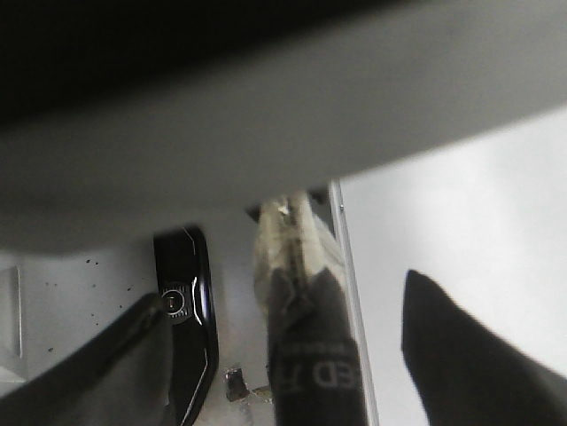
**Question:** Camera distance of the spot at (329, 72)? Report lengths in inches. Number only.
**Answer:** 5.1

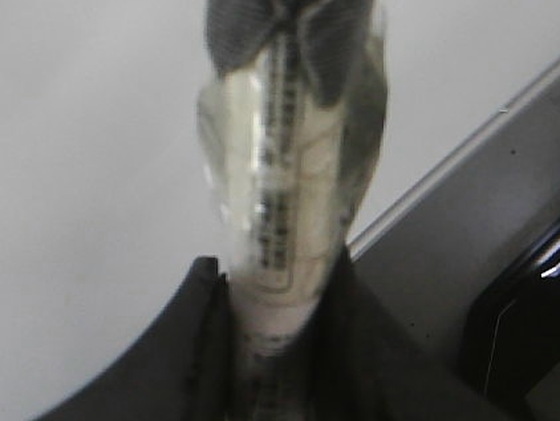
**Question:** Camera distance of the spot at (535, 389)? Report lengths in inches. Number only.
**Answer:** 34.1

